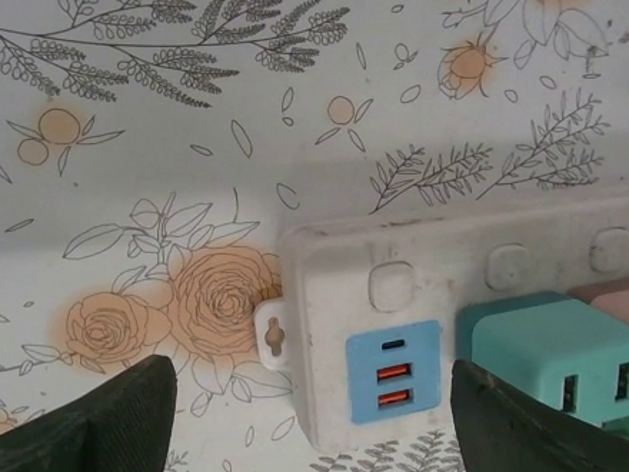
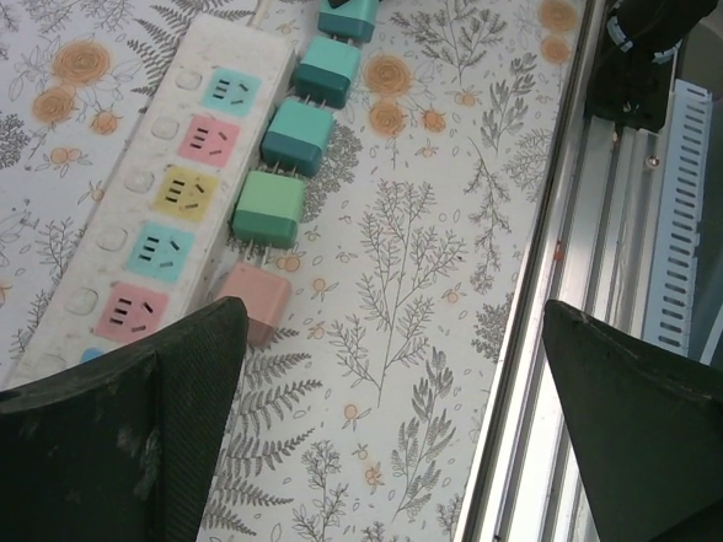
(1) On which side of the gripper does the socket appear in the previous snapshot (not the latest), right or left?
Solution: right
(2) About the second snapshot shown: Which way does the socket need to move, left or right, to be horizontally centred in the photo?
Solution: right
